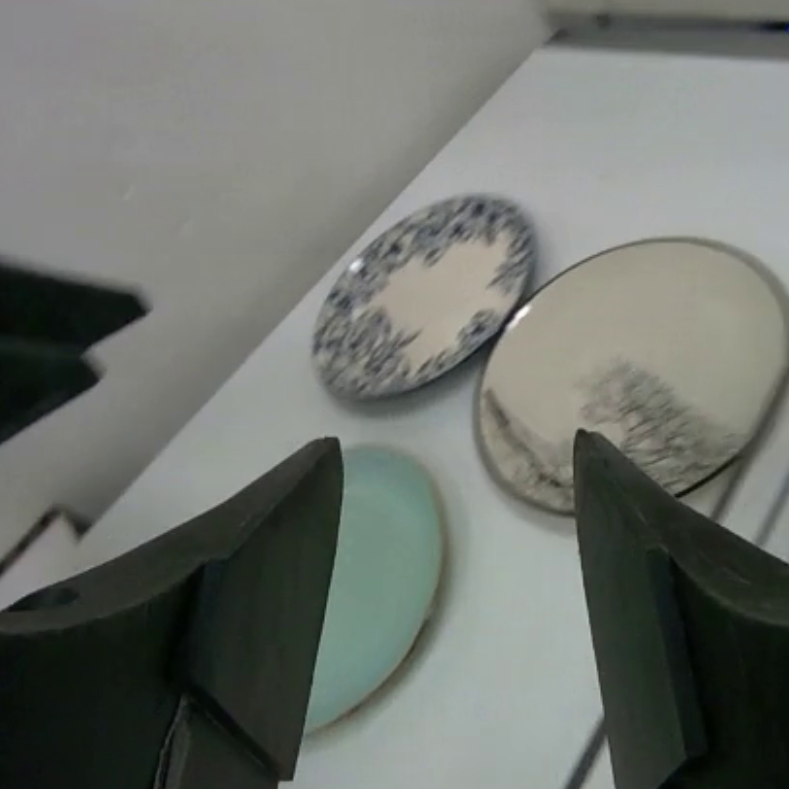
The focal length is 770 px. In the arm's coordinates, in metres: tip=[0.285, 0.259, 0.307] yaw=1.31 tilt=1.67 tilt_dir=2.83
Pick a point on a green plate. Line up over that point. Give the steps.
Green plate: pixel (391, 537)
Where the gripper would land: below the picture
Error right in the picture: about -0.193 m
Error up in the picture: about 0.188 m
Picture right, in the arm's axes = (cos(yaw), sin(yaw)) = (cos(1.31), sin(1.31)) = (0.258, 0.966)
Picture up, in the arm's axes = (-sin(yaw), cos(yaw)) = (-0.966, 0.258)
Move = error right * picture right + error up * picture up = -0.193 * (0.258, 0.966) + 0.188 * (-0.966, 0.258) = (-0.231, -0.138) m
New position = tip + move = (0.285, 0.259) + (-0.231, -0.138) = (0.054, 0.121) m
Length of the move = sqrt((-0.231)^2 + (-0.138)^2) = 0.269 m
Lined up already (within 0.02 m)? 0.269 >= 0.02, so no
